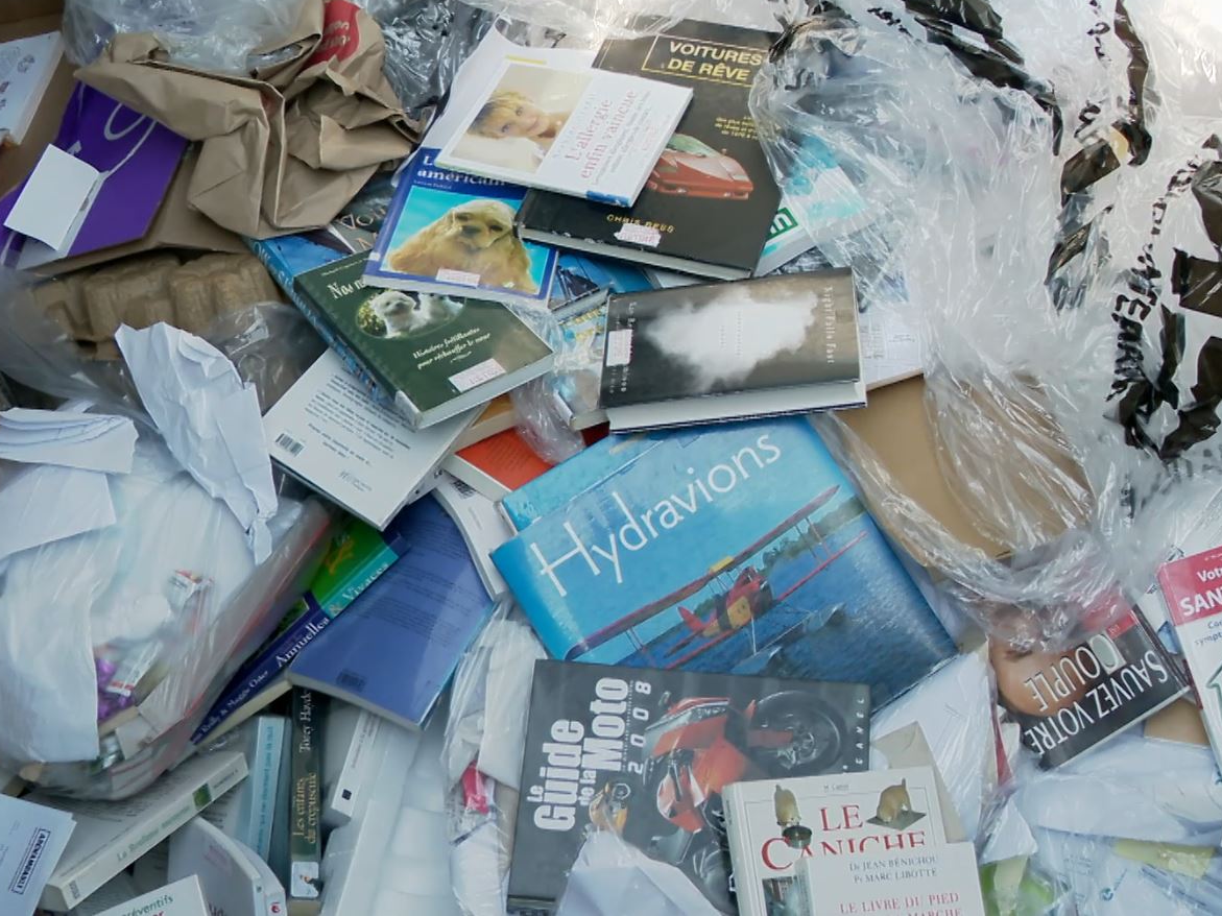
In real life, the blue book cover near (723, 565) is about 36 centimetres long.
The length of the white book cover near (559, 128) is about 22 centimetres.
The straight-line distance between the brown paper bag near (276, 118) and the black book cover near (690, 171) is 36 centimetres.
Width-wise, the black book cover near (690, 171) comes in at 22 centimetres.
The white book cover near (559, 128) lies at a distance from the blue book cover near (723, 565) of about 43 centimetres.
